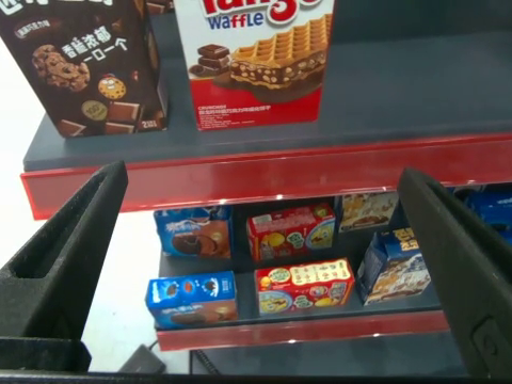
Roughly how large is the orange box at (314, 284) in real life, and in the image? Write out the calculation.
Physical span ≈ 14.6 cm
Opposite edges: (258, 292), (354, 279)
Span in the image = √((354 − 258)² + (292 − 279)²) = 97 px
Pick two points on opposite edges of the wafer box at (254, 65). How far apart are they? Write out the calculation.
Physical span ≈ 9.4 cm
Opposite edges: (187, 65), (325, 65)
Span in the image = 325 − 187 = 138 px
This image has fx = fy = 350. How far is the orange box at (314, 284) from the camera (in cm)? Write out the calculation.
Distance from the camera = focal length × physical span / span in the image = 350 × 14.6 / 97 = 52.7 cm
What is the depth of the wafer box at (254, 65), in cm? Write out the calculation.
Distance from the camera = focal length × physical span / span in the image = 350 × 9.4 / 138 = 23.8 cm
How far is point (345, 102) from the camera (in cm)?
28.4
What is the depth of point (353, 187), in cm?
27.1
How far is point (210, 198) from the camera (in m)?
0.27
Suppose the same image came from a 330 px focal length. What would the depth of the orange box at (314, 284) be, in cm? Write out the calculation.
Distance from the camera = focal length × physical span / span in the image = 330 × 14.6 / 97 = 49.7 cm
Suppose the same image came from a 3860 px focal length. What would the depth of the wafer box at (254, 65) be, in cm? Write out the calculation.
Distance from the camera = focal length × physical span / span in the image = 3860 × 9.4 / 138 = 262.9 cm
